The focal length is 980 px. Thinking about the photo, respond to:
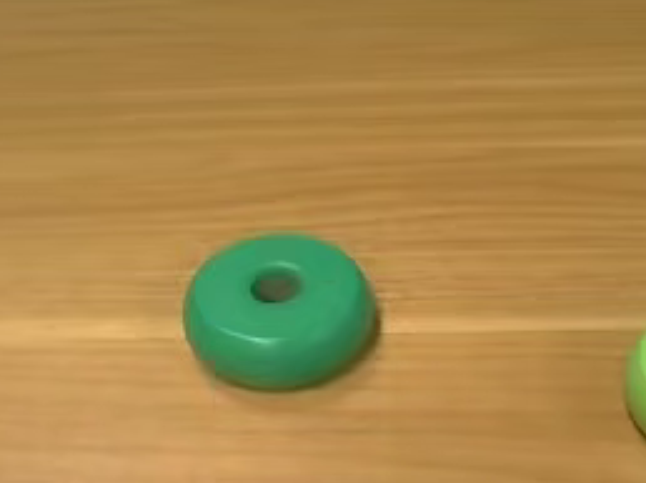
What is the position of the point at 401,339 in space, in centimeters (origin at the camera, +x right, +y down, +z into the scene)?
(2.5, 3.1, 30.7)

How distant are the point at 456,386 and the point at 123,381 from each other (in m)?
0.10

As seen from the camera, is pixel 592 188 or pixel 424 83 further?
pixel 424 83

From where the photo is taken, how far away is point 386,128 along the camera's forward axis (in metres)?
0.41

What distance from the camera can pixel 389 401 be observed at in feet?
0.94

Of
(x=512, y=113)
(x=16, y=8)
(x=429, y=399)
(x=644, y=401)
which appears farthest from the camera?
(x=16, y=8)

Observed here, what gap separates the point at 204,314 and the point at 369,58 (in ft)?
0.66

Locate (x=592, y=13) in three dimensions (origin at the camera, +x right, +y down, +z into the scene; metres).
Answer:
(0.133, -0.112, 0.484)

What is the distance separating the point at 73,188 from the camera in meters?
0.38

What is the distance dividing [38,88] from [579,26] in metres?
0.25

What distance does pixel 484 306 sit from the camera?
0.32 metres

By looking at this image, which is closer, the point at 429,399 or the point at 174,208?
the point at 429,399

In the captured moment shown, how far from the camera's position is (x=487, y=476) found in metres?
0.26

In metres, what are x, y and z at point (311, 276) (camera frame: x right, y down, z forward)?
(-0.003, 0.011, 0.303)

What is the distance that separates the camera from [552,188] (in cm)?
36.9

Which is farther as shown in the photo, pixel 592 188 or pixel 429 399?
pixel 592 188

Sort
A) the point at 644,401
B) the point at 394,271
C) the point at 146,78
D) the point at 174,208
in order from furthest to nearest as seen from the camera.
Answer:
1. the point at 146,78
2. the point at 174,208
3. the point at 394,271
4. the point at 644,401

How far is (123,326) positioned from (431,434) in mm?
107

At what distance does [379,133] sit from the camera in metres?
0.40

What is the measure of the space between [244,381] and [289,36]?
0.759 ft

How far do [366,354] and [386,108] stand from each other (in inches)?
5.81

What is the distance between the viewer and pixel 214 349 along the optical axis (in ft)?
0.95

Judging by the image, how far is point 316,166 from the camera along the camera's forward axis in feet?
1.26
